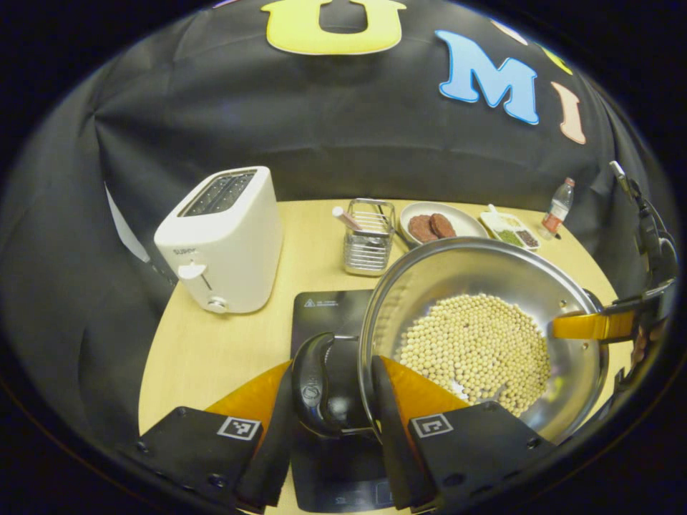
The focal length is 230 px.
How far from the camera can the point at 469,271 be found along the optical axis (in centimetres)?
23.1

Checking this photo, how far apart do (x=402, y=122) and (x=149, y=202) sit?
2.259 ft

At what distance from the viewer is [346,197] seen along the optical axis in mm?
537

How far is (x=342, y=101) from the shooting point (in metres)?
0.36

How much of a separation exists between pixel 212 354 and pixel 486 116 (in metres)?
0.73

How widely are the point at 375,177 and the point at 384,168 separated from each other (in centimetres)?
3.4

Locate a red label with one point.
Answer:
(552,222)

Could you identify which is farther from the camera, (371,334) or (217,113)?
(217,113)

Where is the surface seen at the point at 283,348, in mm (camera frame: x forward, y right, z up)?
(267, -77, -135)

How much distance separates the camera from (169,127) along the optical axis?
0.31 metres

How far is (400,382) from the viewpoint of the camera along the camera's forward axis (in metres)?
0.11

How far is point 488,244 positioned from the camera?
0.22 meters

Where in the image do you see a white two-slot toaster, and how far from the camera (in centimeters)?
(222,239), 20.9 centimeters

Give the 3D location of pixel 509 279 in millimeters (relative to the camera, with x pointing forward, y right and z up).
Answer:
(222, 202, -29)

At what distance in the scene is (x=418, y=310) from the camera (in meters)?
0.22

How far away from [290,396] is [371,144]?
0.51 meters

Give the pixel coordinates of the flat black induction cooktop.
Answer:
(324, 315)

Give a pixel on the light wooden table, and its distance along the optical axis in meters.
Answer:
[211, 350], 0.249 meters

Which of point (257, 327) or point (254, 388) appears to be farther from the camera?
point (257, 327)

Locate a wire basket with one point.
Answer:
(368,237)

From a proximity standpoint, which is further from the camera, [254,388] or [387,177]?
[387,177]

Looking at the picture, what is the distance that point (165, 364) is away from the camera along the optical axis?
0.22 meters
